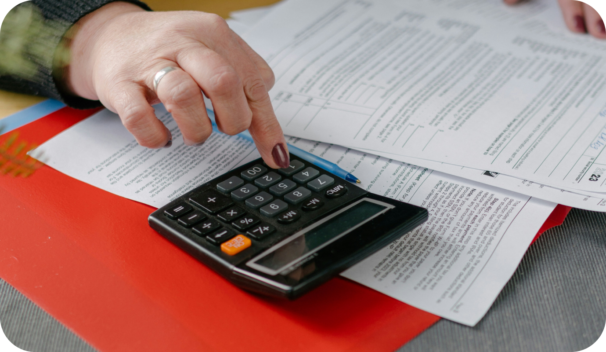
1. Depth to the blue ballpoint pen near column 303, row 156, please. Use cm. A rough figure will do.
42 centimetres
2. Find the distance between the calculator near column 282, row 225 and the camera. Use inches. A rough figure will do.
14 inches
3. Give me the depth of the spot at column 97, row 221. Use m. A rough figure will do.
0.37 metres
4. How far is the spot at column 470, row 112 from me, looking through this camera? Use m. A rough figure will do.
0.45 metres
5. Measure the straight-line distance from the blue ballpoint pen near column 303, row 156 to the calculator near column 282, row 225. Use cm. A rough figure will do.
8 centimetres
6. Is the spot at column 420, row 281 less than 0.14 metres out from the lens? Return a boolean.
false
